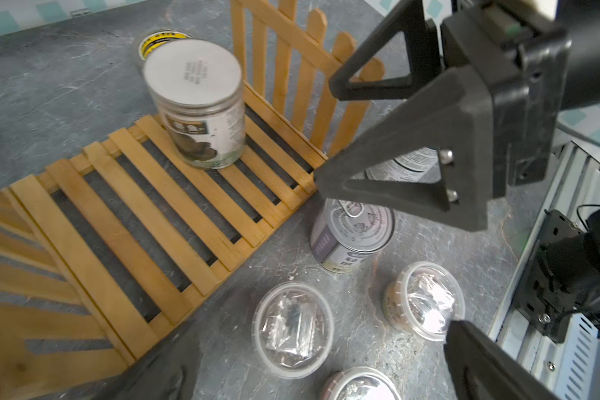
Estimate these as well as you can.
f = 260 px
<question>For my lab report, what is the width of the white-lidded jar @ (193, 73)?
1) 17 mm
2) 80 mm
3) 8 mm
4) 37 mm</question>
<answer>2</answer>
